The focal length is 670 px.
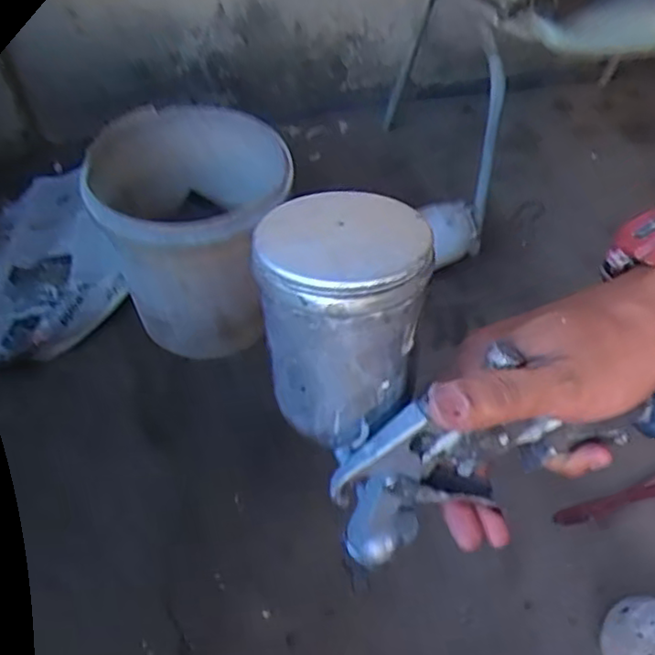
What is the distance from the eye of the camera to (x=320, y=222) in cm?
29.9

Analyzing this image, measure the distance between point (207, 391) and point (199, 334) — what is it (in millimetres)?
87

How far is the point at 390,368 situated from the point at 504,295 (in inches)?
36.91

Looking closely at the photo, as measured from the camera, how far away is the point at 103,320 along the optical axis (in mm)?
1055

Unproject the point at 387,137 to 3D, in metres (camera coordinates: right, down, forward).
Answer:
(0.124, -0.393, 1.386)

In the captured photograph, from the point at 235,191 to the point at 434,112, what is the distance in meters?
0.58

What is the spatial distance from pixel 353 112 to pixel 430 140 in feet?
0.56

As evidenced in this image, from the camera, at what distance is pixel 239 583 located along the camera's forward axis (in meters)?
0.89

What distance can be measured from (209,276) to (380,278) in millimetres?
625

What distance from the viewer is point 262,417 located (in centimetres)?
100.4

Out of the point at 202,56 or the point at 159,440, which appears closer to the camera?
the point at 159,440

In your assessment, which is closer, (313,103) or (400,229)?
(400,229)

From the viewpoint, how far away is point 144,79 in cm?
120.2

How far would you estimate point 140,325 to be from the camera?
1.05m

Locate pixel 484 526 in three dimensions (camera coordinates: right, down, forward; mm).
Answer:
(81, 103, 347)

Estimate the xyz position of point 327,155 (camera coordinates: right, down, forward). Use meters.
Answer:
(0.001, -0.347, 1.353)

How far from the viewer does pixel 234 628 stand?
33.37 inches

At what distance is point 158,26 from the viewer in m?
1.09

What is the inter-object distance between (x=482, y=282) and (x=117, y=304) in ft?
2.04

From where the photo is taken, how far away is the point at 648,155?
1.42 meters

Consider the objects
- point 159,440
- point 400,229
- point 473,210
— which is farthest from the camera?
point 473,210

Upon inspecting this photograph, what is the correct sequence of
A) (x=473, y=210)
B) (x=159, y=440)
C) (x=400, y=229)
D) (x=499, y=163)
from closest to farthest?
(x=400, y=229) < (x=159, y=440) < (x=473, y=210) < (x=499, y=163)

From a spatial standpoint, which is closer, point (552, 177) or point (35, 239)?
point (35, 239)
